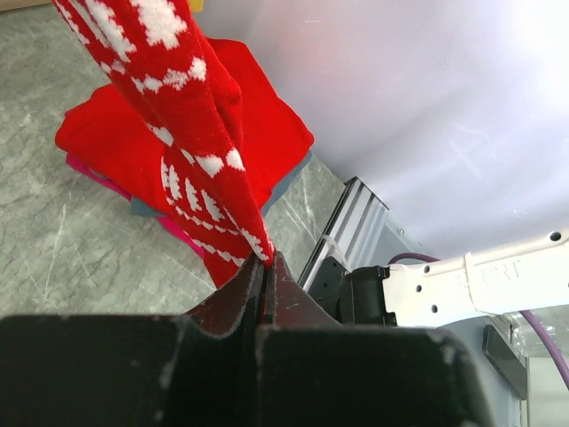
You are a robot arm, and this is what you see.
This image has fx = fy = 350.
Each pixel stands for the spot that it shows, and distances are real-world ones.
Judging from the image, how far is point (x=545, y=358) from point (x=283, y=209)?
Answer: 0.713 m
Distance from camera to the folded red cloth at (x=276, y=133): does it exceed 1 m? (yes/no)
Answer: no
